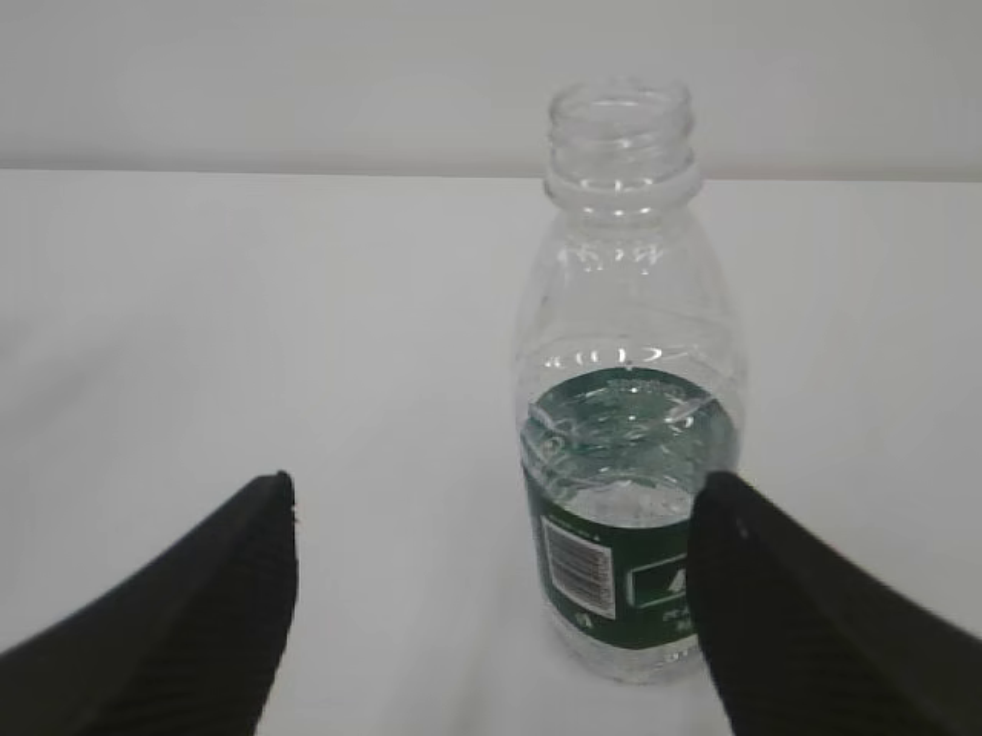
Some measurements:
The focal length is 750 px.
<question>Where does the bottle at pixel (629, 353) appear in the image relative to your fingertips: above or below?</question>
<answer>Above.</answer>
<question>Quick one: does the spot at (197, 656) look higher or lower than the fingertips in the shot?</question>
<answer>Lower.</answer>
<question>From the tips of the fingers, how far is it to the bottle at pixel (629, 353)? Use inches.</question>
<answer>2.7 inches.</answer>
